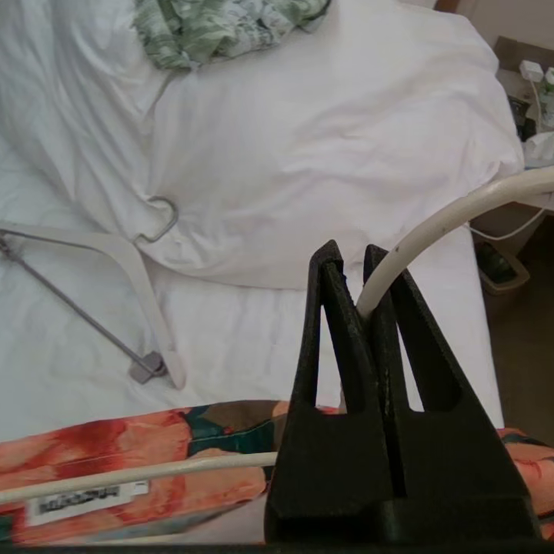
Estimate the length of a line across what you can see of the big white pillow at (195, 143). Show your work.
True size ≈ 98.4 cm
Endpoints: (14, 143), (518, 143)
Size in pixels = 518 - 14 = 504 px
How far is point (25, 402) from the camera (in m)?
0.69
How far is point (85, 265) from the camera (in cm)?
85.2
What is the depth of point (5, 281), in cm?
80.6
